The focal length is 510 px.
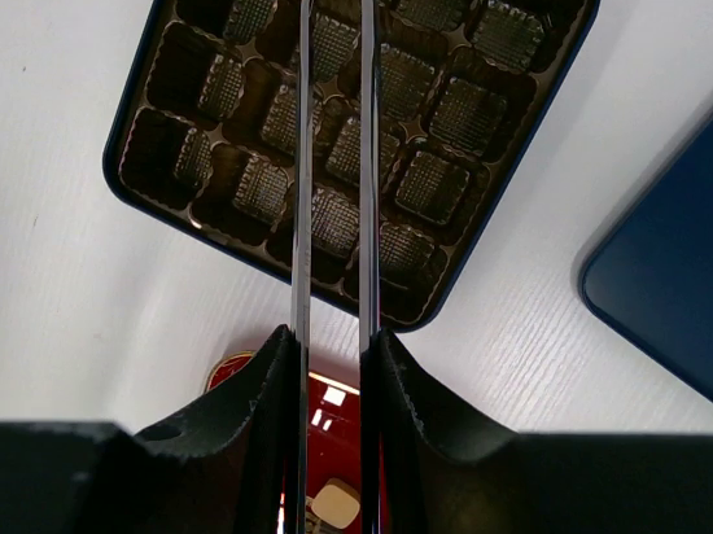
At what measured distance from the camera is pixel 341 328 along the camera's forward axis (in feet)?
1.006

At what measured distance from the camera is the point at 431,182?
277mm

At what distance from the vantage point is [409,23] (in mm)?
232

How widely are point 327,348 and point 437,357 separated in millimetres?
66

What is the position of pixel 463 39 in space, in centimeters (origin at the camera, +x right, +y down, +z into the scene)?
(4.7, -9.9, 22.3)

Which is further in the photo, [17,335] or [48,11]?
[17,335]

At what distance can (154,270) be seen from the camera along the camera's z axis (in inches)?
12.40

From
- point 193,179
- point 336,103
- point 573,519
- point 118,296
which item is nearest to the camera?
point 573,519

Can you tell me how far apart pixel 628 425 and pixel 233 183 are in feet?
0.877

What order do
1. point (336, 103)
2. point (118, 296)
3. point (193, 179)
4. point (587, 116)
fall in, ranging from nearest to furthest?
point (336, 103)
point (587, 116)
point (193, 179)
point (118, 296)

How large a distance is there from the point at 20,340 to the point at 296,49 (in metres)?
0.266

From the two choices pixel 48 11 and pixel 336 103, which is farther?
pixel 48 11

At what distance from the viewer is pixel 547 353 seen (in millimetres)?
295

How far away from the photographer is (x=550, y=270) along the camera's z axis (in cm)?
28.7

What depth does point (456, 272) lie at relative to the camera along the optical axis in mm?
236

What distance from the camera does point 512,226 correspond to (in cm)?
28.5

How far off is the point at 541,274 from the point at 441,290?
0.079m

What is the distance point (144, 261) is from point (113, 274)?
0.024 meters

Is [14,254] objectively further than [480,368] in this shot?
Yes

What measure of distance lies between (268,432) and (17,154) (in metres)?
0.325

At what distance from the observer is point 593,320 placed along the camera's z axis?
0.288 metres

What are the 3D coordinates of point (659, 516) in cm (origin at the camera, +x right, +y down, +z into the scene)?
(1.8, 1.5, 3.0)

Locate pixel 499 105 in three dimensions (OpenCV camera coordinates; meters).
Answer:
(0.074, -0.084, 0.266)
